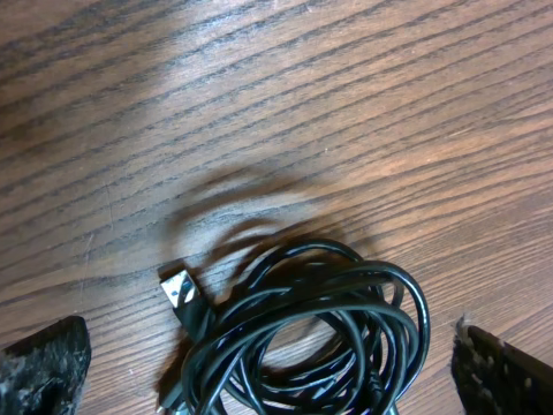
Q: Let me know the depth of the surface at (143,81). Give it in cm. Roughly is fine.
A: 12 centimetres.
Q: the depth at the surface at (96,356)? Give it in cm. Roughly is fine.
A: 16 centimetres.
Q: Next: depth of the surface at (472,70) minus depth of the surface at (13,150). Give it in cm. Roughly is fine.
A: 4 centimetres.
